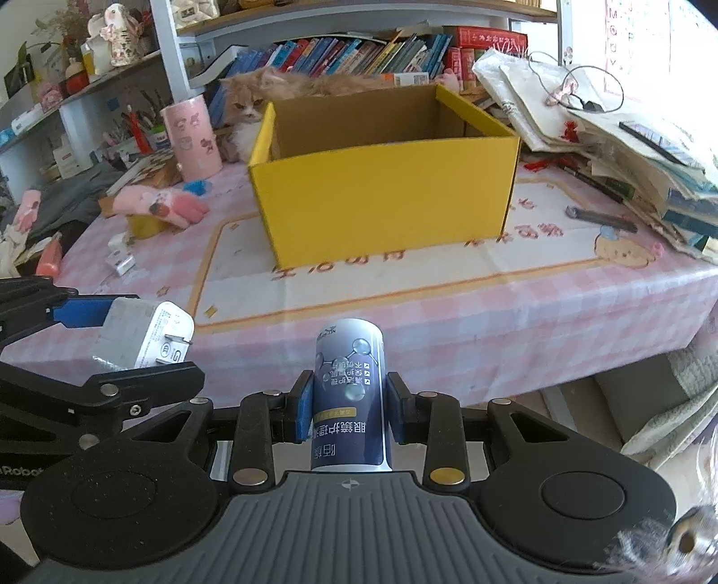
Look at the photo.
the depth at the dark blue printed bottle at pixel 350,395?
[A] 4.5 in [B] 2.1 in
[A] 4.5 in
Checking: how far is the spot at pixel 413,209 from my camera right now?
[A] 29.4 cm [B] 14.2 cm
[A] 29.4 cm
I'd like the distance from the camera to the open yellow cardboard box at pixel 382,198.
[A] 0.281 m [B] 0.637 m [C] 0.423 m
[A] 0.281 m
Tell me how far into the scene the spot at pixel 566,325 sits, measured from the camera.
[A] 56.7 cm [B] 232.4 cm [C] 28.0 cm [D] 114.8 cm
[C] 28.0 cm
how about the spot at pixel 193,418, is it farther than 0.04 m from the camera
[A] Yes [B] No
[A] Yes
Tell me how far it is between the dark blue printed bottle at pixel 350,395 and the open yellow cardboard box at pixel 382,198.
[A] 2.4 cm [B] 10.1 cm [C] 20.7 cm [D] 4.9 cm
[C] 20.7 cm
